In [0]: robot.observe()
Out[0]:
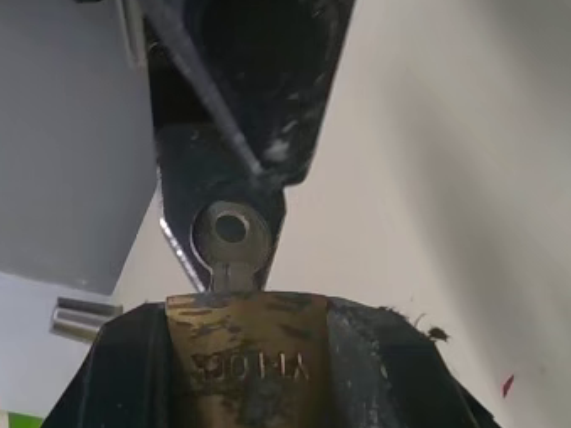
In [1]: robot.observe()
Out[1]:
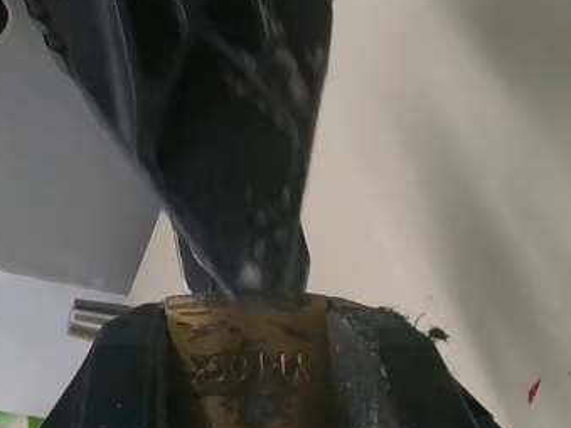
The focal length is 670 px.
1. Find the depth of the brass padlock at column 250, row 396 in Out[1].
8.5 centimetres.
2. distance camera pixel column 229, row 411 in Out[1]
8.5 centimetres.
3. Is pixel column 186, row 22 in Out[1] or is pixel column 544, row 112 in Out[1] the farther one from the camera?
Pixel column 544, row 112 in Out[1].
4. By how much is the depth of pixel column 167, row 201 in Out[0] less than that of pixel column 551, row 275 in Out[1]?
6.3 centimetres.
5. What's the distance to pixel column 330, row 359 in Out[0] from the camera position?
8.9 centimetres.
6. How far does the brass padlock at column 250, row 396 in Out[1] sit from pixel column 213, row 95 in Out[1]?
3.9 centimetres.
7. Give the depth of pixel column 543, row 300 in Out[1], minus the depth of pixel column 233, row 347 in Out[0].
9.3 centimetres.
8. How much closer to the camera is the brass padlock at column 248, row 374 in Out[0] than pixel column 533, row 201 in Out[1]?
10.6 centimetres.
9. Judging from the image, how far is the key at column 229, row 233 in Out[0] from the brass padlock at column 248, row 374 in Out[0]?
3.5 centimetres.
